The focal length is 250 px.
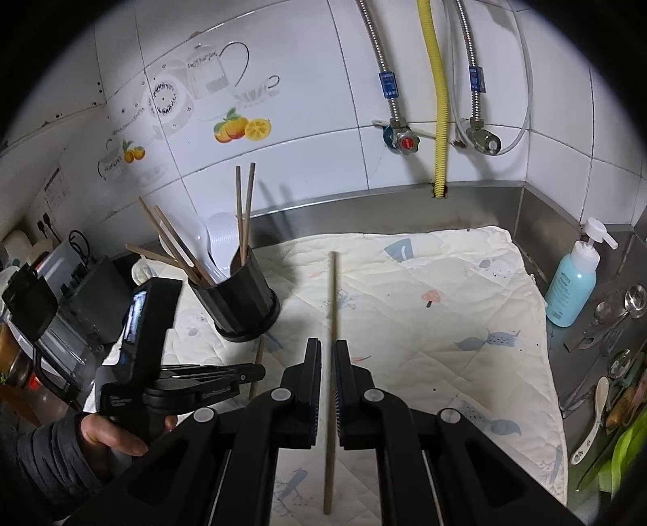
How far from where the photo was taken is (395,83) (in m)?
0.251

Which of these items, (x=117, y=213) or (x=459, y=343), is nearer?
(x=459, y=343)

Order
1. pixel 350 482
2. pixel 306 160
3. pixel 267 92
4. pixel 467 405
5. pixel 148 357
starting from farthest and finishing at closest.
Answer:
pixel 306 160 > pixel 267 92 > pixel 467 405 > pixel 350 482 > pixel 148 357

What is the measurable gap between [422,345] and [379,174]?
0.277 metres

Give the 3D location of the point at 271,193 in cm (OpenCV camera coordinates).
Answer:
(-9.5, -15.3, 41.3)

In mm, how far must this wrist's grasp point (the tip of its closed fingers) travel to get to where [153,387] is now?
126

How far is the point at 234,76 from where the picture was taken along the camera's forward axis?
271 mm

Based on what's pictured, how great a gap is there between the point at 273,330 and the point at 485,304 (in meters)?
0.313

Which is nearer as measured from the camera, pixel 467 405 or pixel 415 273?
pixel 467 405

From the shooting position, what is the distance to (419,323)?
0.312 metres

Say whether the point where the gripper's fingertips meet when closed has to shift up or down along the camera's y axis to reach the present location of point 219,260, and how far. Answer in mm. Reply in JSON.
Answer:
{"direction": "up", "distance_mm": 65}

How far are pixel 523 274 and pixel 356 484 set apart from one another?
1.195 ft

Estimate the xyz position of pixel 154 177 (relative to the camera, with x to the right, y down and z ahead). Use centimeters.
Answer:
(-34.3, -20.5, 38.1)

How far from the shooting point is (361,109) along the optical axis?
0.310m

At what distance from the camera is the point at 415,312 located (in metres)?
0.326

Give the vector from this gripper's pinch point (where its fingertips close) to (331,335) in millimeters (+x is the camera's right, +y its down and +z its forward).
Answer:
(8, 39, 202)

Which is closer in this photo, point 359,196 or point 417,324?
point 417,324

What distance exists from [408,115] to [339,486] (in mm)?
490

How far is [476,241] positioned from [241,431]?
43.8 centimetres

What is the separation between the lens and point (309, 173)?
0.387 meters

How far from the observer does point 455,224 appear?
0.401 meters

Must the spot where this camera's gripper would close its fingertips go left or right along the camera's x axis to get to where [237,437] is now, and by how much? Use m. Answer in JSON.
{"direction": "left", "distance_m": 0.026}

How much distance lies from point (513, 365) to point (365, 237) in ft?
1.006

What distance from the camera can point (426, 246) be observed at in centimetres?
38.8

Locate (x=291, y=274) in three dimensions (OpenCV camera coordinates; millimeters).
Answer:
(-61, -9, 447)

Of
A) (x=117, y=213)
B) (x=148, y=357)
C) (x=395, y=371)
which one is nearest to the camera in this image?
(x=148, y=357)

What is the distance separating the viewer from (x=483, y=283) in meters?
0.319
